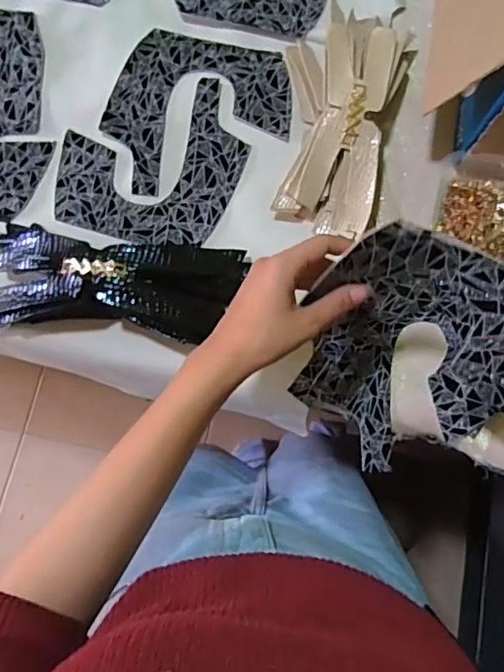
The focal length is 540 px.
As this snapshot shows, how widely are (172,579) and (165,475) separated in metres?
0.063

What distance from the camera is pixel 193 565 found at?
0.331 meters

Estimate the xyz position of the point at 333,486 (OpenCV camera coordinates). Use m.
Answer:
(0.092, 0.166, 0.626)

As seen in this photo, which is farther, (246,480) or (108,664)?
(246,480)

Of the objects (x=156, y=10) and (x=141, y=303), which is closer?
(x=141, y=303)

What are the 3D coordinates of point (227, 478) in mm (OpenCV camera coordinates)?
(-31, 180, 714)

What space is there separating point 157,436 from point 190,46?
42.3 cm

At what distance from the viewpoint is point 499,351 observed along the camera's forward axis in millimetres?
392

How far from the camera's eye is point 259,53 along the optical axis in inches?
21.84

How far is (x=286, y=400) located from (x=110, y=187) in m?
0.279

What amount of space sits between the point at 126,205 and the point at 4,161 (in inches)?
5.49

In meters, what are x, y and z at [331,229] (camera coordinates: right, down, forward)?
(0.081, -0.109, 0.538)

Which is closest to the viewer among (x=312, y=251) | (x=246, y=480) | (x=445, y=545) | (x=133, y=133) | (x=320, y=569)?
(x=320, y=569)

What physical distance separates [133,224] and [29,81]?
7.75 inches

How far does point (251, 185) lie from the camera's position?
1.790ft

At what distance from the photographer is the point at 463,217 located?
1.679ft

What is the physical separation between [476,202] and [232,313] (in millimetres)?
281

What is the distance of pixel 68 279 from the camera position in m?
0.469

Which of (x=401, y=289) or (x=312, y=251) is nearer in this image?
(x=312, y=251)

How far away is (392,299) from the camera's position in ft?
1.669

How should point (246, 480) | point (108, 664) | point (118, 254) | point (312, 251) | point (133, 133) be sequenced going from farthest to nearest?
1. point (246, 480)
2. point (133, 133)
3. point (118, 254)
4. point (312, 251)
5. point (108, 664)

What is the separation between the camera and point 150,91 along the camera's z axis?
1.788 ft

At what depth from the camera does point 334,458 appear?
699 millimetres
